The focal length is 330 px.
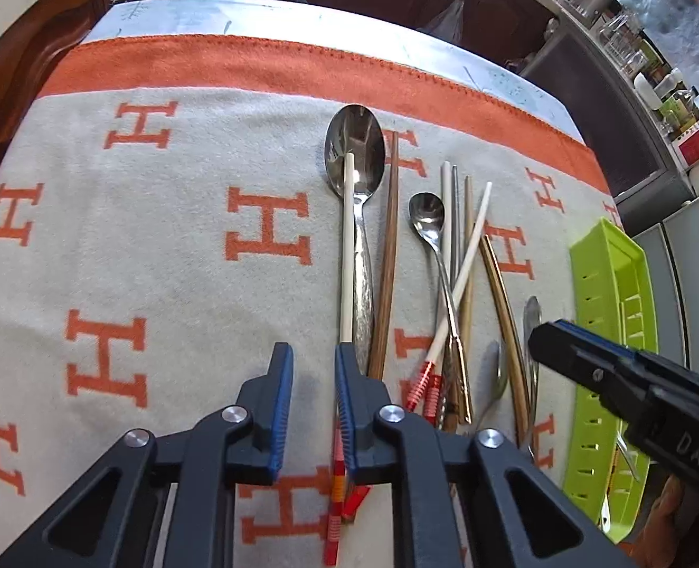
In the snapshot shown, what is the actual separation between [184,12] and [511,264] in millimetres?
382

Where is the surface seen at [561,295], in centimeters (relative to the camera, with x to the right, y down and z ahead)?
(18.2, 1.3, 23.5)

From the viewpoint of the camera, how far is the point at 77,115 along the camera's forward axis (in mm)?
145

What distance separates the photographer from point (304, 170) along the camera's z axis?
0.19m

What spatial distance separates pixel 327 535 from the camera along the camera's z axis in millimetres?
132

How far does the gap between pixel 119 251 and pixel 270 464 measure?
0.448ft

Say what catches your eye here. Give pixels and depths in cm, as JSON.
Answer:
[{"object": "dark wooden chopstick", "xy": [387, 259], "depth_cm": 18.2}, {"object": "orange-and-grey blanket", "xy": [154, 259], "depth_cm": 14.4}, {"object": "large steel spoon", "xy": [359, 152], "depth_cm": 18.4}]

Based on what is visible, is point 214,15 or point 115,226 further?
point 214,15

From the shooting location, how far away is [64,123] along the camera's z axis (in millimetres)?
140

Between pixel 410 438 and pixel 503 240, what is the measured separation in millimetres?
196

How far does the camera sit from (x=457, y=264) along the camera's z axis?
200 mm

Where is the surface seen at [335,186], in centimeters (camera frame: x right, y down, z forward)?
(-0.8, -5.7, 18.6)

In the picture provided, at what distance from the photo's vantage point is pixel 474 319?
197mm

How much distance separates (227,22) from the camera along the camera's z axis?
0.22 m

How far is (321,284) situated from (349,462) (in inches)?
4.29

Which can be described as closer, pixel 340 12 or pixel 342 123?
pixel 342 123

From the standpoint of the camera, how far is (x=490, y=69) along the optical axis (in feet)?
1.09

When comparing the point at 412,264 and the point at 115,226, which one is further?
the point at 412,264
